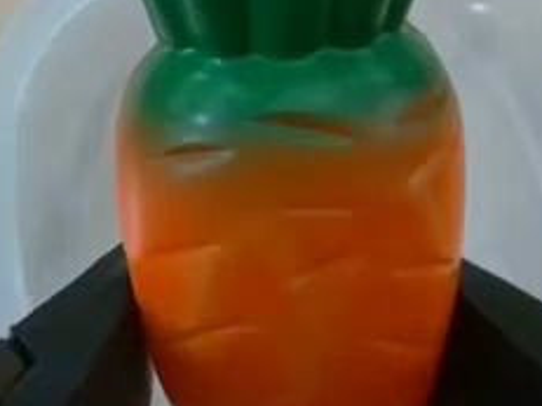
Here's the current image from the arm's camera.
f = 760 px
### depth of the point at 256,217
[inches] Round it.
About 3 inches.

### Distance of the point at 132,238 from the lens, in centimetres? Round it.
About 9 centimetres.

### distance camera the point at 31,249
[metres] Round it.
About 0.18 metres.

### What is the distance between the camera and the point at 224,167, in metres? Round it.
About 0.08 metres.

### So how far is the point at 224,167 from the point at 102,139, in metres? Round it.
About 0.13 metres.

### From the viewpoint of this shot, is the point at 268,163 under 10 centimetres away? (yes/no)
Yes.

